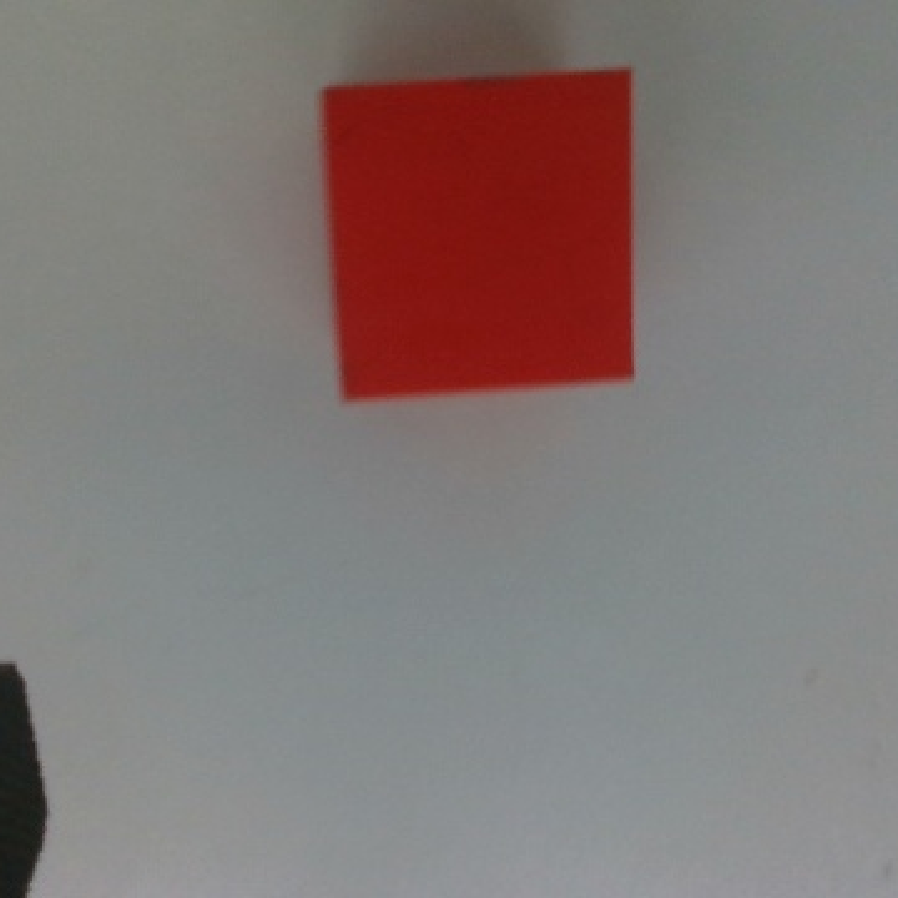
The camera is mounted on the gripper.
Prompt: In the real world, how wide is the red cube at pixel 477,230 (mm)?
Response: about 49 millimeters

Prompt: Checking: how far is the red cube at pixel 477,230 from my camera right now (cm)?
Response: about 17.9 centimeters

